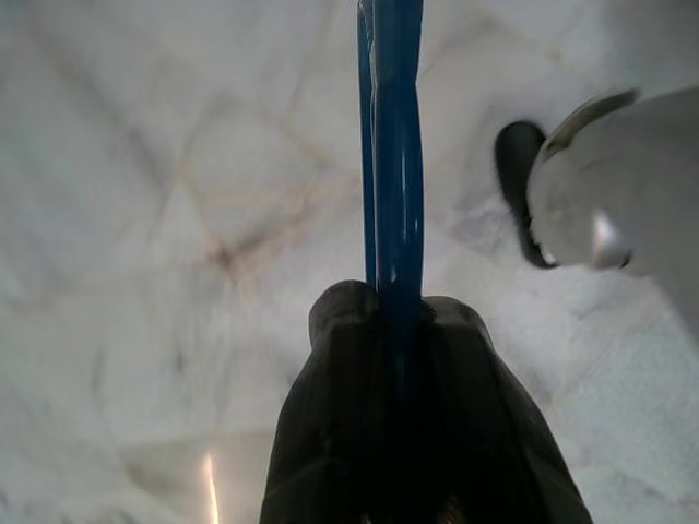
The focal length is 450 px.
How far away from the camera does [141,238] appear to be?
706mm

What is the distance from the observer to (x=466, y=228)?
0.62m

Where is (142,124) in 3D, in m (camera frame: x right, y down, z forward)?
(-0.338, -0.222, 0.705)

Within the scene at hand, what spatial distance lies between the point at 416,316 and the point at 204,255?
25.22 inches

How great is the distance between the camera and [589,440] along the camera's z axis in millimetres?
652

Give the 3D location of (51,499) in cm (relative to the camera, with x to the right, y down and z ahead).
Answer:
(-58.8, 45.8, 86.6)

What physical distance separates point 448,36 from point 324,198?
0.26m

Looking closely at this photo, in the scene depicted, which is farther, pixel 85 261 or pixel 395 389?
pixel 85 261

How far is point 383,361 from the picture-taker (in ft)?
0.23

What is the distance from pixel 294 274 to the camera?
650 millimetres

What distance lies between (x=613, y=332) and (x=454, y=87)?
0.39 meters

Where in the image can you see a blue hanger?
(394, 142)

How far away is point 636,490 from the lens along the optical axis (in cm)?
67.6

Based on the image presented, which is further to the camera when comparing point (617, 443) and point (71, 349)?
point (71, 349)

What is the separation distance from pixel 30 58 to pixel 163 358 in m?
0.62

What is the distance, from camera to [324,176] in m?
0.62

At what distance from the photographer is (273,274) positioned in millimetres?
657

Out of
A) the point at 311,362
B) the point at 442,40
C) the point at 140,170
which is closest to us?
the point at 311,362
